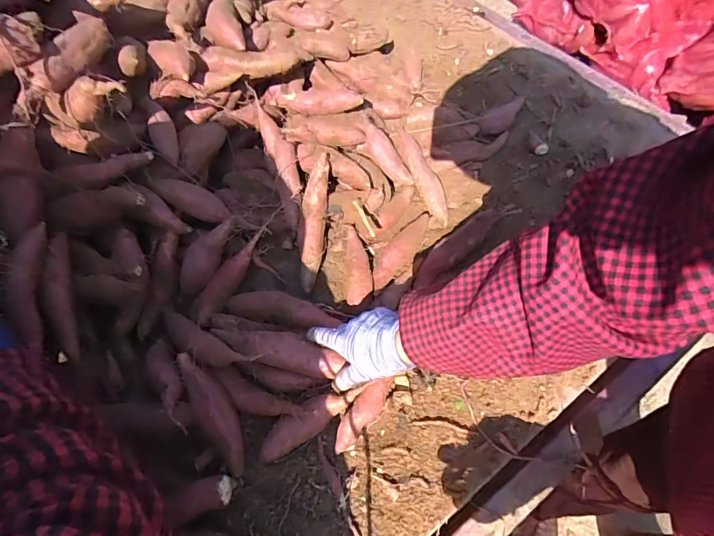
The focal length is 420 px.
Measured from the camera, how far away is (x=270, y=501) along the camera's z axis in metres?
0.507

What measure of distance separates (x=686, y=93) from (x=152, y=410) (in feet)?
7.190

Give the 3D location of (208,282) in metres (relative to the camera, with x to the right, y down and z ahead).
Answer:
(-0.223, 0.021, 0.625)

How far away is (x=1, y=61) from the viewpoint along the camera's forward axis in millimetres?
479

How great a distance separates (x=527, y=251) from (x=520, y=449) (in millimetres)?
316

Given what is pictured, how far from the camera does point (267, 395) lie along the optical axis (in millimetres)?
530

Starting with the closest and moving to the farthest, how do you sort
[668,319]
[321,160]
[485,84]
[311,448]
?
[668,319] → [311,448] → [321,160] → [485,84]

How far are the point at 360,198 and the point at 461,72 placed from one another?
468mm

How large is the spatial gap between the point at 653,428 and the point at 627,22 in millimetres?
1802

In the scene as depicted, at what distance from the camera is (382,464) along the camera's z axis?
51.6cm

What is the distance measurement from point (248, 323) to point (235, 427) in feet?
0.476

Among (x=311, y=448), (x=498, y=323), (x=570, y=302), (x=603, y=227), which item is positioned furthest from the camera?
(x=311, y=448)

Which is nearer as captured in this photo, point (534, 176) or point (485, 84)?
point (534, 176)

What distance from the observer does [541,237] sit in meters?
0.331

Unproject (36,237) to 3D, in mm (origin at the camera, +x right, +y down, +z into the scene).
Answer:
(-392, -37, 511)

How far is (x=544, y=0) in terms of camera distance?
6.837 ft

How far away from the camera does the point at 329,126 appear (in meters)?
0.703

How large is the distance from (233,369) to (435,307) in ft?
0.972

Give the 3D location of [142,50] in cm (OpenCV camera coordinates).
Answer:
(-32.3, -32.8, 63.1)

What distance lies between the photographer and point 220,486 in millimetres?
466

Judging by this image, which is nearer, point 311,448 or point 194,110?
point 311,448

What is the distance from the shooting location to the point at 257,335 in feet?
1.799

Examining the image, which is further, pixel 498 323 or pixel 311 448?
pixel 311 448
